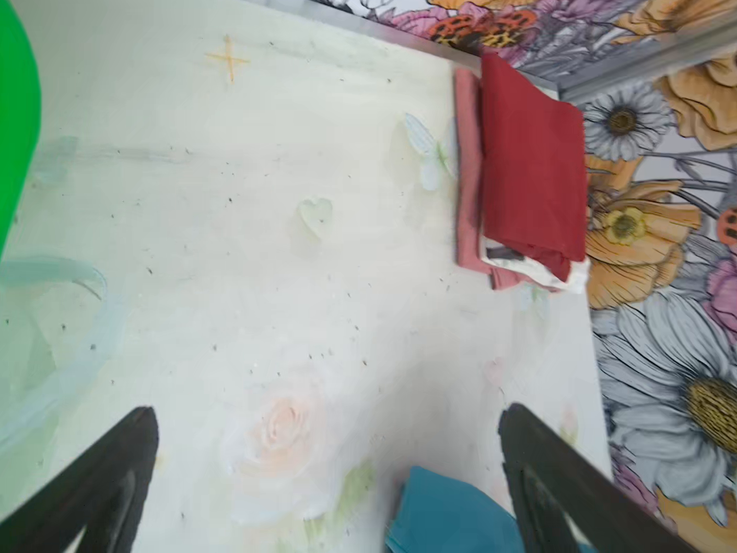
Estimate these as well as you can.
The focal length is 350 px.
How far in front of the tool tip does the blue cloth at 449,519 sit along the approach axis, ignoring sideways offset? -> About 0.097 metres
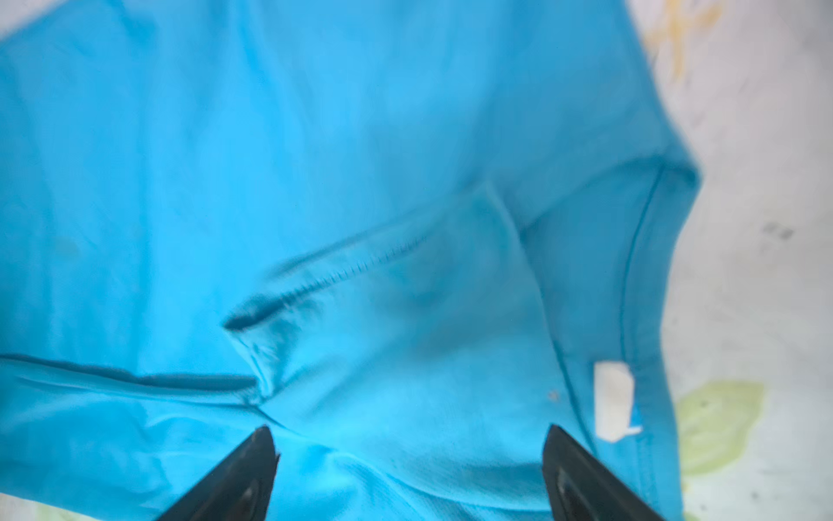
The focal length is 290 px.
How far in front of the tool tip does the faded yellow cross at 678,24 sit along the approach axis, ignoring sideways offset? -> About 0.064 metres
